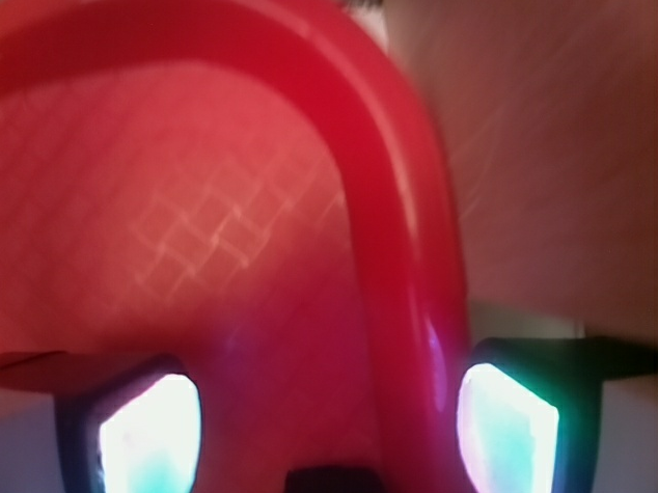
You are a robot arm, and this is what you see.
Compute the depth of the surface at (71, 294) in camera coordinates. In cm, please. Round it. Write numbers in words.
Eight centimetres

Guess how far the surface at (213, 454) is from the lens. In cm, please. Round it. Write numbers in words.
Eight centimetres

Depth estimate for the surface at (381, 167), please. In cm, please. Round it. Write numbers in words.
Eight centimetres

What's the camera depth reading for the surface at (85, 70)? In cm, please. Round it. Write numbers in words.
Eight centimetres

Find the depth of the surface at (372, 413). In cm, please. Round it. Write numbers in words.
Nine centimetres

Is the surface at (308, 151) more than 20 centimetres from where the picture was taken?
Nope

